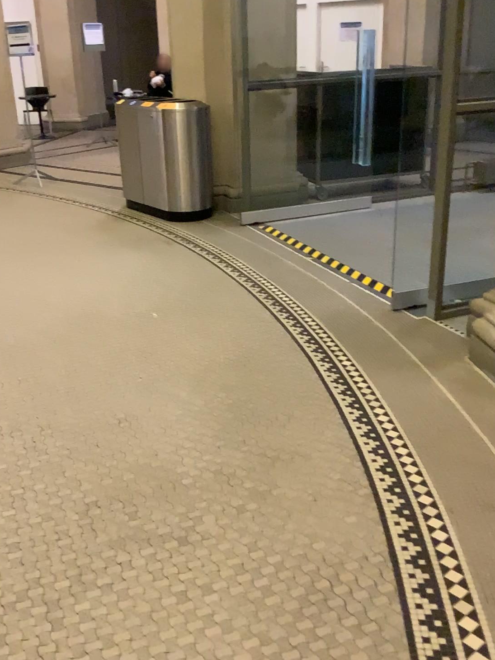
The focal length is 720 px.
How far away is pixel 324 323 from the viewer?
13.2 ft

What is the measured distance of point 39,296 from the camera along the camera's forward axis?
14.9ft

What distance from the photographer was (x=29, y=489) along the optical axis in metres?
2.61

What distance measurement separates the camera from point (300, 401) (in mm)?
3199

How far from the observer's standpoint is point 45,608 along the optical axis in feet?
6.78

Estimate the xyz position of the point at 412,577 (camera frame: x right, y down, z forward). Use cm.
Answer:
(48, 73, 215)

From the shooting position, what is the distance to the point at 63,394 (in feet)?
10.8

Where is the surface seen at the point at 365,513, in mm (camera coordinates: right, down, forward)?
(392, 615, 2443)

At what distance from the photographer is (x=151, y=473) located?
8.89 feet

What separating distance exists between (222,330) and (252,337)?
0.20m

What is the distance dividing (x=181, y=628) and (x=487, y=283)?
3.11 meters

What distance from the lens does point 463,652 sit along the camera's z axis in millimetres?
1901

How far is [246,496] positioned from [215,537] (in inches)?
9.7

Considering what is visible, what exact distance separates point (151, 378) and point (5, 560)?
4.34 ft

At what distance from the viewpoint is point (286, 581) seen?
216cm

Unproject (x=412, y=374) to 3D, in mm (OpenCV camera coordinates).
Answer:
(775, 210, 3423)
